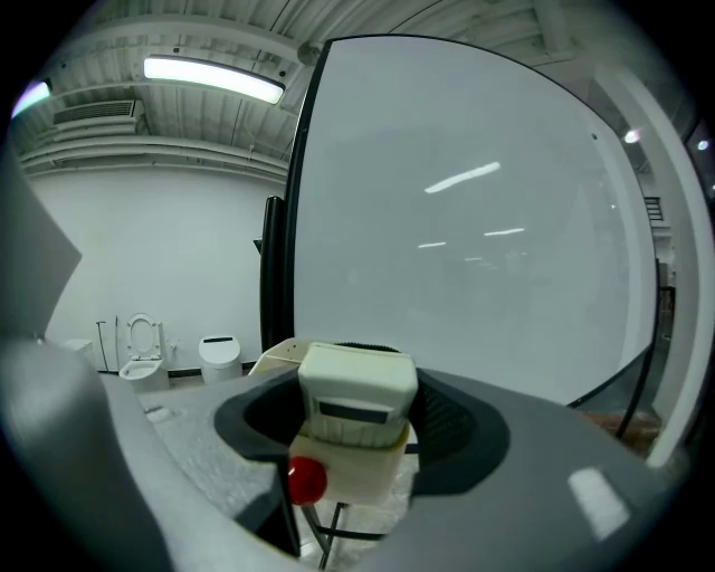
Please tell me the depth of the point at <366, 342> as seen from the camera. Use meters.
0.159
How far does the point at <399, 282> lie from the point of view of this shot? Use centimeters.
15.8
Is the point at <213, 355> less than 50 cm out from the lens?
no
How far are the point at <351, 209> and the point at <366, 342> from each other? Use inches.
5.3
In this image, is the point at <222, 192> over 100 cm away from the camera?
yes
